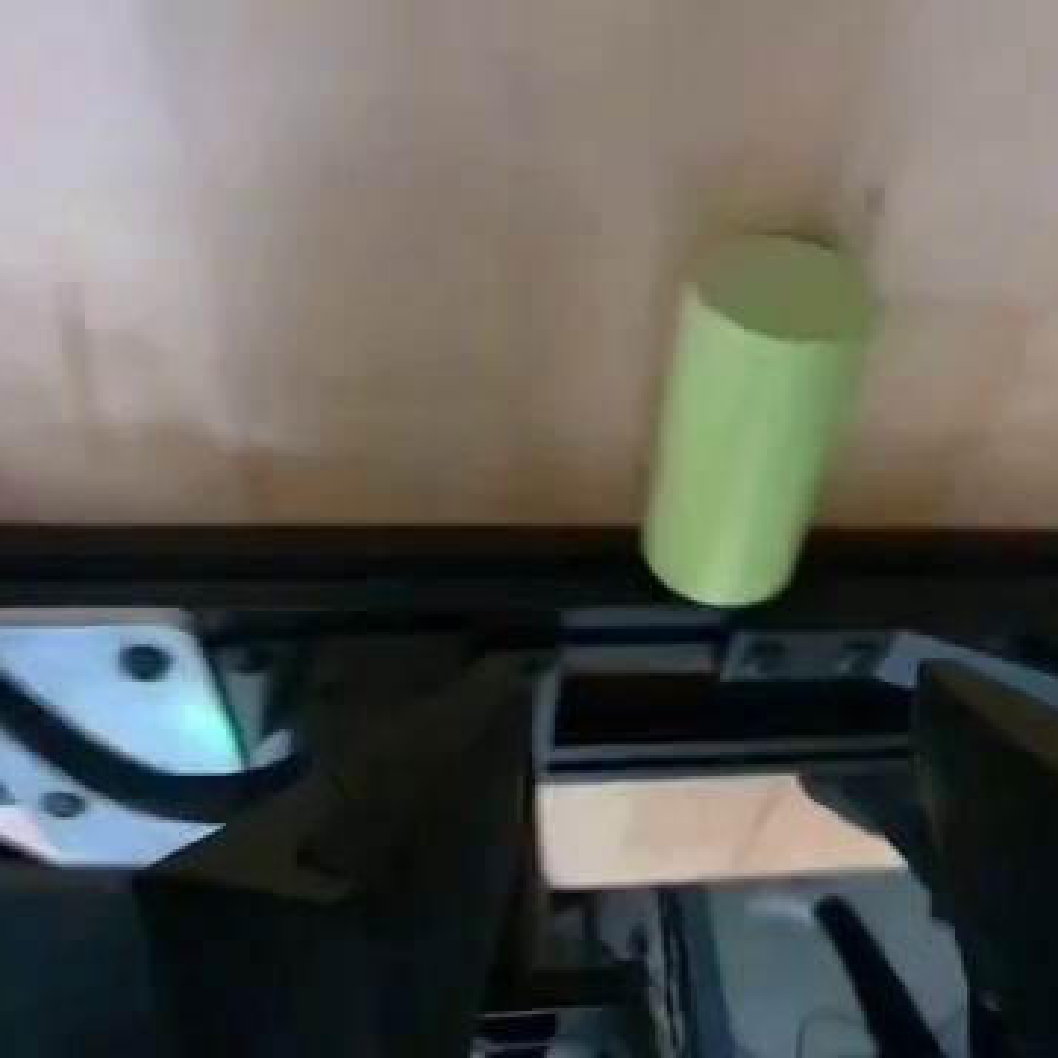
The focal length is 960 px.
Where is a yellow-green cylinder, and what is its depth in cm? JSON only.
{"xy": [774, 307], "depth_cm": 14.3}
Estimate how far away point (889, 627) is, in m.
0.191
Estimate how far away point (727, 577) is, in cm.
17.4
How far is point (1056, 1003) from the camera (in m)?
0.077
